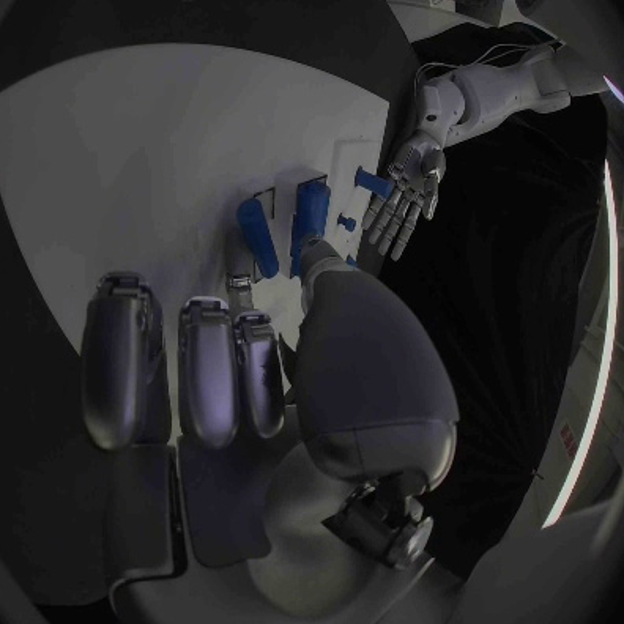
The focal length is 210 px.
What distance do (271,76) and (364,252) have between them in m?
0.38

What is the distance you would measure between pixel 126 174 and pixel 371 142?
28.2 centimetres

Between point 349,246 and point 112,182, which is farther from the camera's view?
point 349,246

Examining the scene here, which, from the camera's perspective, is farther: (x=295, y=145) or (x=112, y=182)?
(x=295, y=145)

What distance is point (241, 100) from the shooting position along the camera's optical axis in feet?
0.29

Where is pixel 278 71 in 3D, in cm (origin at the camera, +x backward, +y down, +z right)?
(-9.9, -12.2, -1.8)

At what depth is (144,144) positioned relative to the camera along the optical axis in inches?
2.38

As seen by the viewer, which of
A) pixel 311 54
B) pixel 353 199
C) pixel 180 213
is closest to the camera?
pixel 180 213

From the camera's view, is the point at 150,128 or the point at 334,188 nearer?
the point at 150,128

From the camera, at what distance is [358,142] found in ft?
0.70

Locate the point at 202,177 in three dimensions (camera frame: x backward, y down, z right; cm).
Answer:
(-9.3, -5.7, -5.7)

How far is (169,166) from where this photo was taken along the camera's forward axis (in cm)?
7.5

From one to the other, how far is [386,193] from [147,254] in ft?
0.78

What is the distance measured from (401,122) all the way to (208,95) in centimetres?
42.2

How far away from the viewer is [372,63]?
0.18 meters

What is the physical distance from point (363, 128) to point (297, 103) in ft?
0.44

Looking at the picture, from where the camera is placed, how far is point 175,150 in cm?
7.4

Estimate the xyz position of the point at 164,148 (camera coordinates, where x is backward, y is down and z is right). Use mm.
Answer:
(-69, -59, -66)

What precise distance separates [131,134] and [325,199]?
0.411 feet

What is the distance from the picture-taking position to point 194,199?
94 mm

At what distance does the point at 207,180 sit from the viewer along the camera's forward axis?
9.6 cm

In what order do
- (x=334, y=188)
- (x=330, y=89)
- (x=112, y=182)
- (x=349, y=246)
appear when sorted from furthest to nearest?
1. (x=349, y=246)
2. (x=334, y=188)
3. (x=330, y=89)
4. (x=112, y=182)

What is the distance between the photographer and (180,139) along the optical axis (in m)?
0.07
